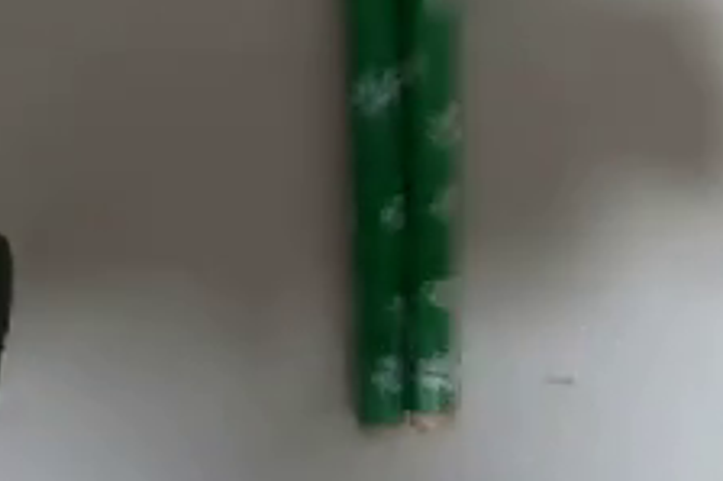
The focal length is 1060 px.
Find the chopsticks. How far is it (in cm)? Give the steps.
Pixel: (398, 98)
Edge pixels: (348, 71), (461, 67)
Size in pixels = √((461 - 348)² + (71 - 67)²) = 113 px
True size ≈ 1.6 cm
Distance from the camera = focal length × true size / size in pixels = 1060 × 1.6 / 113 = 15.0 cm
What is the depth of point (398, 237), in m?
0.159
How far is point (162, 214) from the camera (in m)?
0.156
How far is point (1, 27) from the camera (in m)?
0.144
